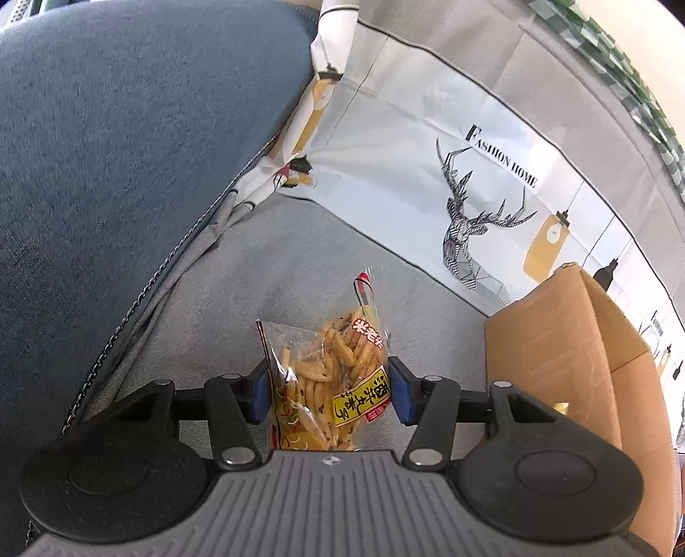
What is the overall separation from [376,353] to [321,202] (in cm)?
22.7

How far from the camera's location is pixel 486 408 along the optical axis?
0.087m

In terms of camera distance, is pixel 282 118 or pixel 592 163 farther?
pixel 592 163

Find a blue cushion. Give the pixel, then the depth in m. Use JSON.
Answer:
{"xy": [107, 150], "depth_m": 0.086}

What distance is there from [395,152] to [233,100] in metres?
0.270

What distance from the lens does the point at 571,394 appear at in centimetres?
18.6

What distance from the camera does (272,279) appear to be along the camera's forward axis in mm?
255

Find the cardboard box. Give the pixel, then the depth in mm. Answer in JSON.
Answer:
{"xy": [557, 343], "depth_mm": 227}

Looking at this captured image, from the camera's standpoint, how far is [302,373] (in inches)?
5.35

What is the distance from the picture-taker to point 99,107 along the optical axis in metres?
0.079

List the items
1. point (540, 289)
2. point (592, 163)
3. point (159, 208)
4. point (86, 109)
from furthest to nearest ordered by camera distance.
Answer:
point (592, 163), point (540, 289), point (159, 208), point (86, 109)

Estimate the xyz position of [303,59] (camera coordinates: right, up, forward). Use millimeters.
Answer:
(-29, 222, 255)

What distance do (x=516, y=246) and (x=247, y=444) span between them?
1.609ft

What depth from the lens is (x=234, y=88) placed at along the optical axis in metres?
0.162

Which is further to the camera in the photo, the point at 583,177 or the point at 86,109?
the point at 583,177

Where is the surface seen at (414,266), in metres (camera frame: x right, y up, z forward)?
(0.090, 0.022, 0.342)

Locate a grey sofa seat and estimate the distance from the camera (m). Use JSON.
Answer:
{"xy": [300, 266], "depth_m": 0.274}

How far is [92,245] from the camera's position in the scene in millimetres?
91

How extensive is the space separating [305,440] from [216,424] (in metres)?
0.066

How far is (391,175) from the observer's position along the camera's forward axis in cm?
38.9
